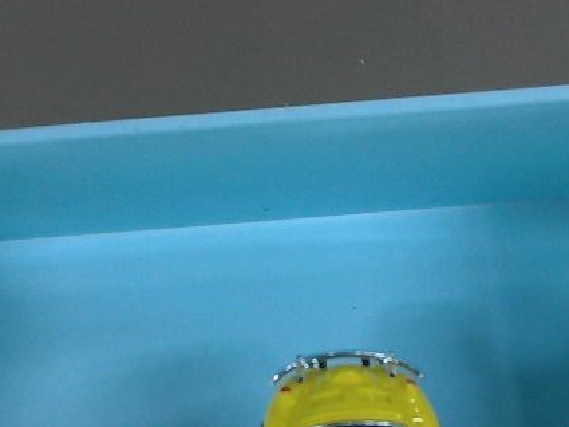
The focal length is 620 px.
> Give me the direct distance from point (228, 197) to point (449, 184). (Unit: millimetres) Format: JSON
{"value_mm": 85}
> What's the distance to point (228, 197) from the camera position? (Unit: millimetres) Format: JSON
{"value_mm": 233}
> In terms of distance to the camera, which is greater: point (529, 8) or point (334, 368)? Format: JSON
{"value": "point (529, 8)"}
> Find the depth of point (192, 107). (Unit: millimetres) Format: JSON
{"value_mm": 282}
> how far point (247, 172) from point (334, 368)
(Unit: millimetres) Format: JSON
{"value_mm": 78}
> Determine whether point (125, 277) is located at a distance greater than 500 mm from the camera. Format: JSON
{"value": false}
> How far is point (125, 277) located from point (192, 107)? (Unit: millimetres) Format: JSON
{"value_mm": 81}
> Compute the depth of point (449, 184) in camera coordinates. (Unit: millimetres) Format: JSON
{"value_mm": 235}
